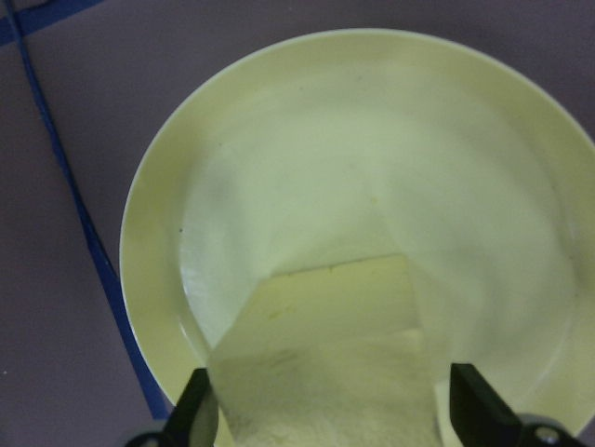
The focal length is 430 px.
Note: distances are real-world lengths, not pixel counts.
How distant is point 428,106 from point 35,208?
184 millimetres

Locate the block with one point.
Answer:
(335, 355)

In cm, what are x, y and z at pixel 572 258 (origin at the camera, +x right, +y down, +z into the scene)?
(10.0, 1.3, 15.9)

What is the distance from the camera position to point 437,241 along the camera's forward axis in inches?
6.59

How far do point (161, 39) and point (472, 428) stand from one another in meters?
0.18

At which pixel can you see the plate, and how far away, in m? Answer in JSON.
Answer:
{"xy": [159, 279], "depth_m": 0.190}

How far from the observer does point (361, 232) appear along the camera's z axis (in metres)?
0.17

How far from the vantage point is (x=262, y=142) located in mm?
171

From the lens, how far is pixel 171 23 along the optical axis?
17.0 centimetres

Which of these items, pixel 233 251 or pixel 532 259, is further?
pixel 233 251

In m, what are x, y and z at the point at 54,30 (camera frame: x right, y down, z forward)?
(-0.104, -0.081, 0.181)

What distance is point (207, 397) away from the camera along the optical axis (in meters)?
0.13

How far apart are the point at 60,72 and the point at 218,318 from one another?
0.13 metres

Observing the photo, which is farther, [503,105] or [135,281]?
[135,281]

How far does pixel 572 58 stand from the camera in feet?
0.47

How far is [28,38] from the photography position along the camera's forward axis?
0.606 feet

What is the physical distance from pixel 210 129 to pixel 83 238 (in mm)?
88

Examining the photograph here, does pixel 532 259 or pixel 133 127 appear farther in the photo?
pixel 133 127

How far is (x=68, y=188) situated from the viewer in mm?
200
